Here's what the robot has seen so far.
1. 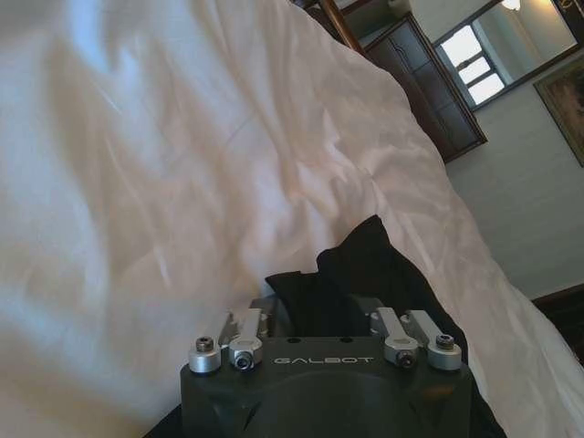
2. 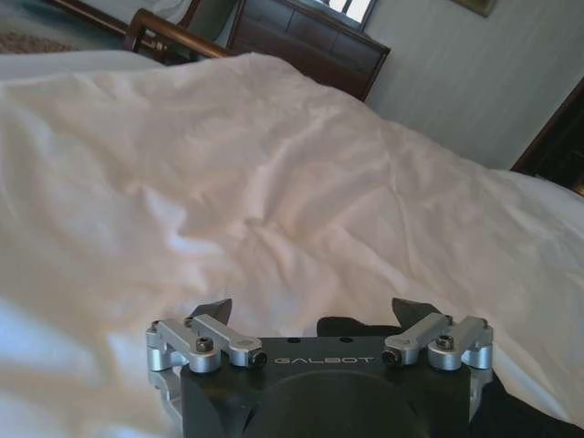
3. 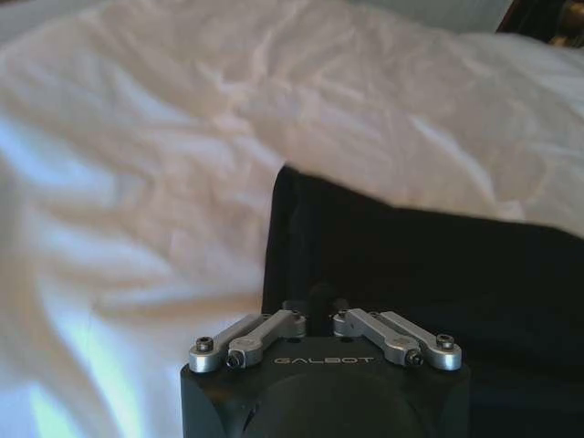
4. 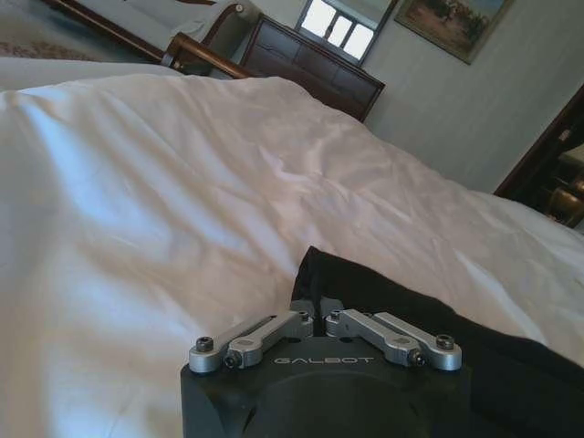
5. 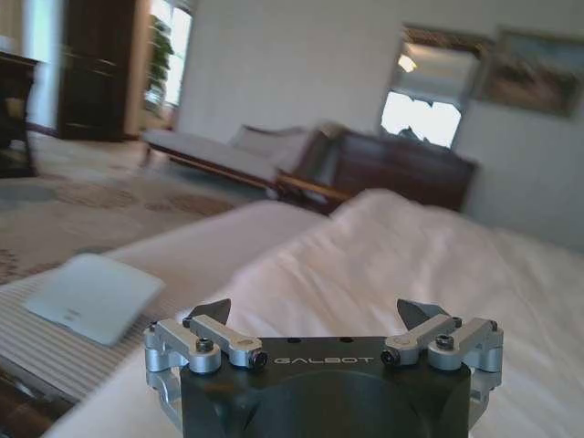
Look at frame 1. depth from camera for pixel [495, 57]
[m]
That's 2.917 meters.
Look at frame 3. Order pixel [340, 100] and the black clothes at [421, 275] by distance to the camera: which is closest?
The black clothes at [421, 275], it seems.
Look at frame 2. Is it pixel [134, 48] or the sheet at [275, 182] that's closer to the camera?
The sheet at [275, 182] is nearer.
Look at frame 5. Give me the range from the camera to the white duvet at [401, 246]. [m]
Close to 0.898 meters.
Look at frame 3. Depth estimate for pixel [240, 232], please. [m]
Somewhere near 0.307 meters.
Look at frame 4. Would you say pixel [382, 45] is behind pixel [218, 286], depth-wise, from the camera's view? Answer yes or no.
Yes
